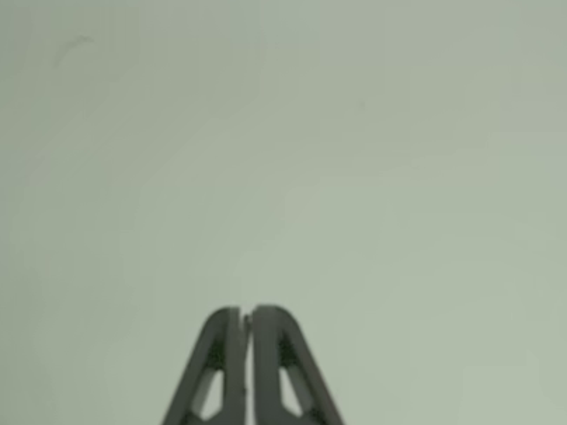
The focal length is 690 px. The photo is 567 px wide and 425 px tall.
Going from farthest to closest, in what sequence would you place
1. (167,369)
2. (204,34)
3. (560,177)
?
(167,369)
(560,177)
(204,34)

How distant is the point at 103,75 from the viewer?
0.578 m

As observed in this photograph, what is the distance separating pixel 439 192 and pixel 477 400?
0.268 metres

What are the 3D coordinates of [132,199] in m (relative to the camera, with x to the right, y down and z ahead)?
(-0.140, -0.012, 0.630)

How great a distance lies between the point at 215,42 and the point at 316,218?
0.187 metres

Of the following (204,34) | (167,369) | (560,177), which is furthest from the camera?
(167,369)

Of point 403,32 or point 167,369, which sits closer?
point 403,32

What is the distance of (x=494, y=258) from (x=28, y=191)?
0.452 metres

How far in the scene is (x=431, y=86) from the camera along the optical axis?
0.606m

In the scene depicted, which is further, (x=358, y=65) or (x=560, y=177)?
(x=560, y=177)

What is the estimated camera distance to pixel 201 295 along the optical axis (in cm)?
68.0

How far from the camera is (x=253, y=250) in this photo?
664mm

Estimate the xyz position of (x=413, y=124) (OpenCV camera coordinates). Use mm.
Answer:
(113, -77, 619)

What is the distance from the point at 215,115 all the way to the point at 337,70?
110 millimetres

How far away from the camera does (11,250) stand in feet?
2.118

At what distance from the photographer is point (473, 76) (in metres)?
0.605

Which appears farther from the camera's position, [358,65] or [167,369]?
[167,369]

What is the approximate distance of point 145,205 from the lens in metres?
0.634

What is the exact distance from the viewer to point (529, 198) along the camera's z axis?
66.1 cm

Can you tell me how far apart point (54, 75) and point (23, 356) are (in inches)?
12.27

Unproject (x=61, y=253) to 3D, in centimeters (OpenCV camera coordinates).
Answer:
(-21.7, 3.9, 65.1)

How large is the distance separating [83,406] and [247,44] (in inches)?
17.12

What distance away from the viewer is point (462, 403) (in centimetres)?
77.0
